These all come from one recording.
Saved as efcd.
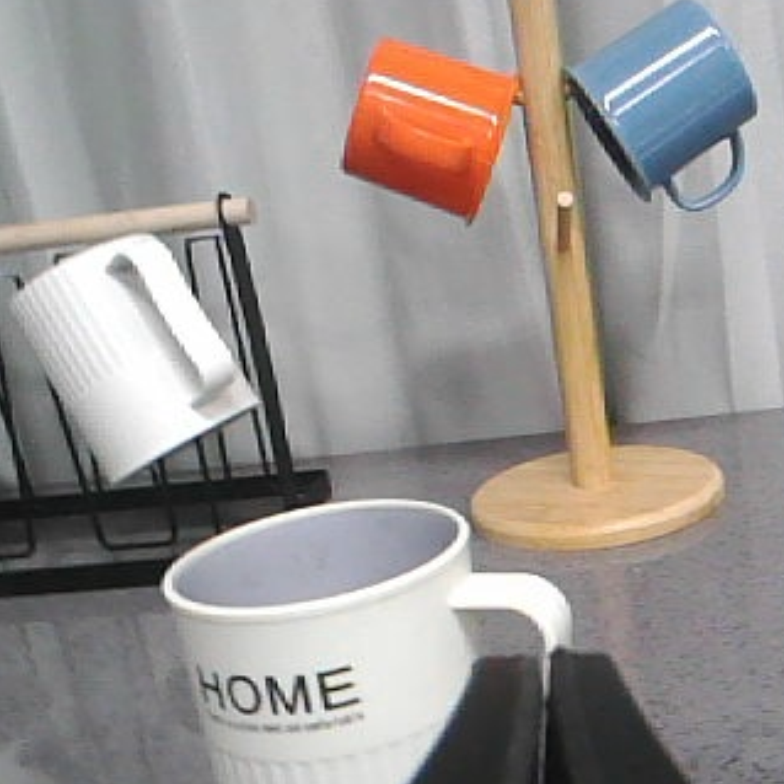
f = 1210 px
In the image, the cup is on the right.
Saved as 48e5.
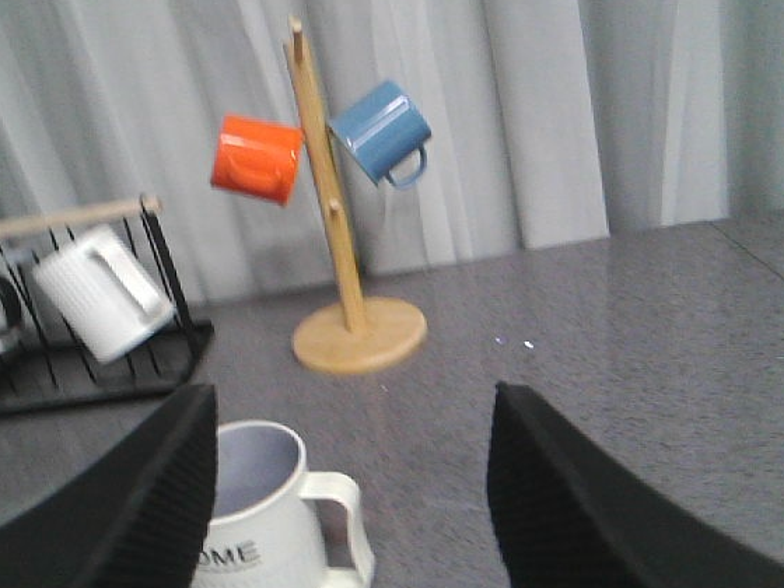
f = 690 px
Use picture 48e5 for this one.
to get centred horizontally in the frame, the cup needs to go right.
